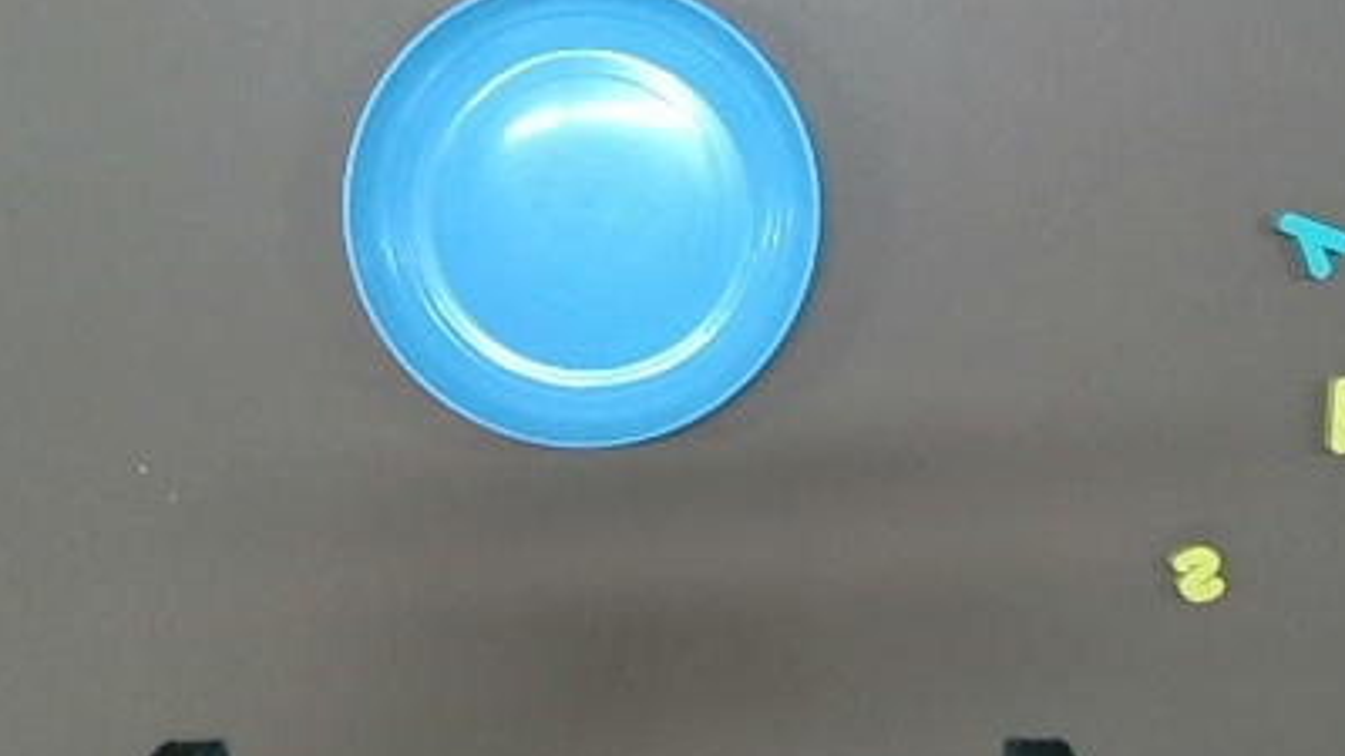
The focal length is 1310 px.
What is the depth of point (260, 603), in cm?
58.0
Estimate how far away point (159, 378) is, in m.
0.574
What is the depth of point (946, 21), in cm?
55.8
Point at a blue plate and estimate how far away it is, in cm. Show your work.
Location: (583, 179)
Edge pixels: (348, 208), (818, 208)
Apparent size = 818 - 348 = 470 px
True size ~ 19.7 cm
Distance = focal length * true size / apparent size = 1310 * 19.7 / 470 = 54.9 cm
